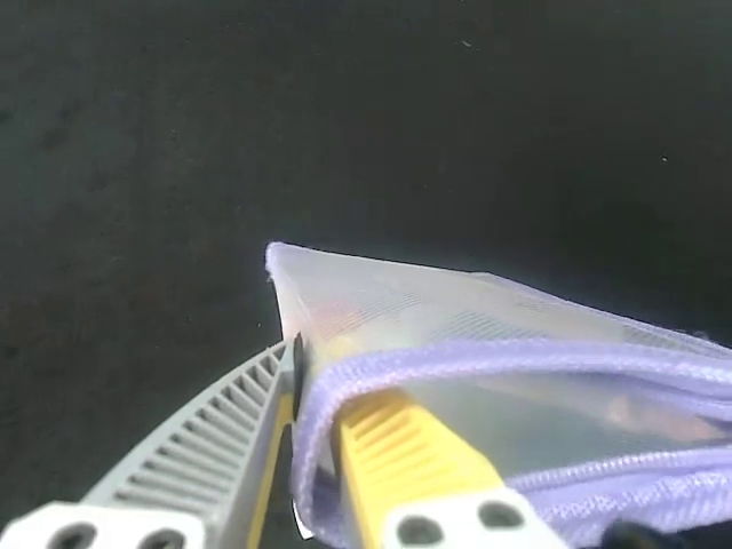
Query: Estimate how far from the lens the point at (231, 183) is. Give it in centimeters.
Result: 33.2
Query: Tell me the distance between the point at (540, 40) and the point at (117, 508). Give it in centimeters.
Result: 38.0
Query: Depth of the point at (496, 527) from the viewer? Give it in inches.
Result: 3.0
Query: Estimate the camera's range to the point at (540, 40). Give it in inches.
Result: 14.2
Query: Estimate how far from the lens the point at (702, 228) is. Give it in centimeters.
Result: 33.5
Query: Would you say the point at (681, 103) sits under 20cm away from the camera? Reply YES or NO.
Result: NO
